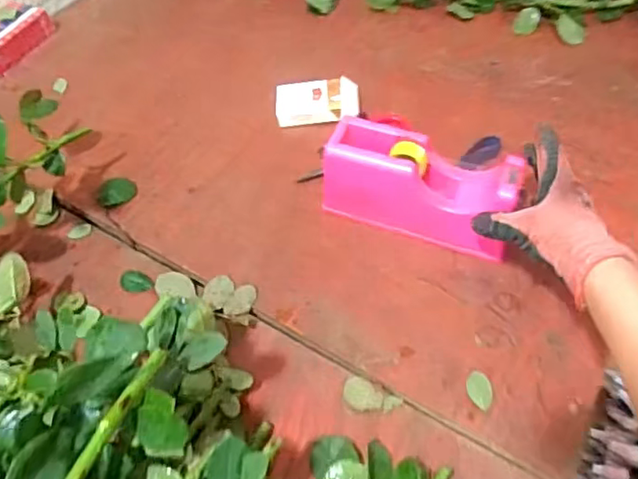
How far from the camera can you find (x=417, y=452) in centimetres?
51.0

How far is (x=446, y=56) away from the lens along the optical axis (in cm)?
84.6

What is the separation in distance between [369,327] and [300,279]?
0.089 m

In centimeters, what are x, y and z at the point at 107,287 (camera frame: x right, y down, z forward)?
(-22.1, 5.0, 62.5)

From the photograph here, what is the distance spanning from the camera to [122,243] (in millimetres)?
661

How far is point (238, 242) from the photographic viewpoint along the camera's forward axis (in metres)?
0.647

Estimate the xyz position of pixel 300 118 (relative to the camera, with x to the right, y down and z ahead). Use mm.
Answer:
(-24, -153, 742)

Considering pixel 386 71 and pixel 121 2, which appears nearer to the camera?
pixel 386 71

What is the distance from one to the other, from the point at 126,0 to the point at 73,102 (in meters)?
0.273

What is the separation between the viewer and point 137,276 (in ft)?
2.070

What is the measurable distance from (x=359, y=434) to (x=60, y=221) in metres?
0.423

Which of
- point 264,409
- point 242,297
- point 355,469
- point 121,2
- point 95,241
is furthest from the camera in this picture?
point 121,2

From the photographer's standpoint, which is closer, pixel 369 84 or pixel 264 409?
pixel 264 409

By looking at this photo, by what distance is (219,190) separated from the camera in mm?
692

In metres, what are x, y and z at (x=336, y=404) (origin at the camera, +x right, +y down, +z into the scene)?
(0.016, 0.149, 0.536)

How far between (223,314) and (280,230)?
117 millimetres

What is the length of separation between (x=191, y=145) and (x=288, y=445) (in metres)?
0.393

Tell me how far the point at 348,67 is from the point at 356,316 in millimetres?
393

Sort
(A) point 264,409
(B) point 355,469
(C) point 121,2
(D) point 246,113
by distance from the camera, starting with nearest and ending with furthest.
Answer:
(B) point 355,469 < (A) point 264,409 < (D) point 246,113 < (C) point 121,2

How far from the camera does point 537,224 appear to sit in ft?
1.578

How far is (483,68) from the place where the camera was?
829 millimetres

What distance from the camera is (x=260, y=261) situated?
631 mm
